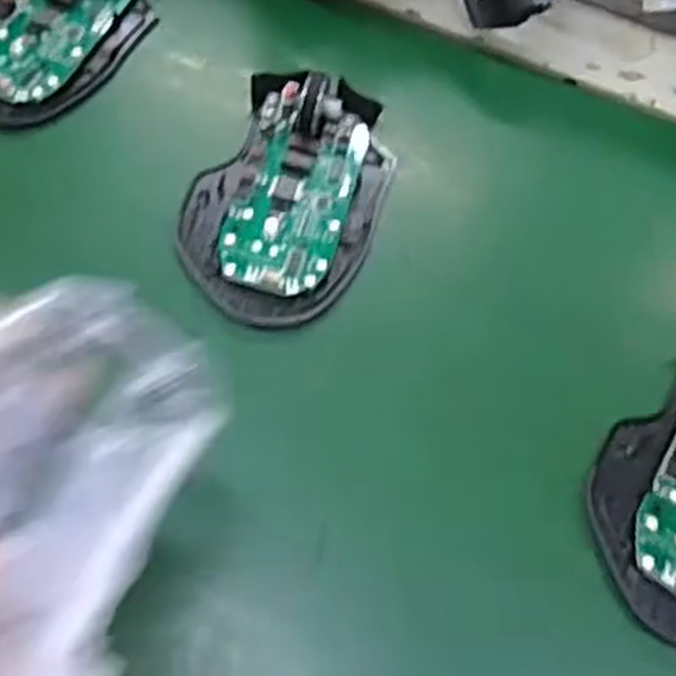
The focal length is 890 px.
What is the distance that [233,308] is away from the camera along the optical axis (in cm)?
33.3

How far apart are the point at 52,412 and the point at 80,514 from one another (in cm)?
2.6

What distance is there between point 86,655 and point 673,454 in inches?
8.43

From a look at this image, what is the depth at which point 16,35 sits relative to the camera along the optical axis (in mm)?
373

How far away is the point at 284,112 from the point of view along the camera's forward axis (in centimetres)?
35.9

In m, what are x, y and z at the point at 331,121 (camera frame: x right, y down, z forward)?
(-0.003, -0.091, 0.364)

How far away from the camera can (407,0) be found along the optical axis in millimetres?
423

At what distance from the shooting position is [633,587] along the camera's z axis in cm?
30.8

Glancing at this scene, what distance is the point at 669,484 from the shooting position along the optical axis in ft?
1.047

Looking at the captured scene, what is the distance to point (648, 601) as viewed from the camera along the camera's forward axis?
0.307 metres

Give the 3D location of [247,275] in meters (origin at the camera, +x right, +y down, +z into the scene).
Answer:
(-0.035, -0.025, 0.334)

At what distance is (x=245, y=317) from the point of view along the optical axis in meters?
0.333

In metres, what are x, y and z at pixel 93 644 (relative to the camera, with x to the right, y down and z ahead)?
(-0.053, 0.064, 0.197)

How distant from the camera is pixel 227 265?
0.336 metres
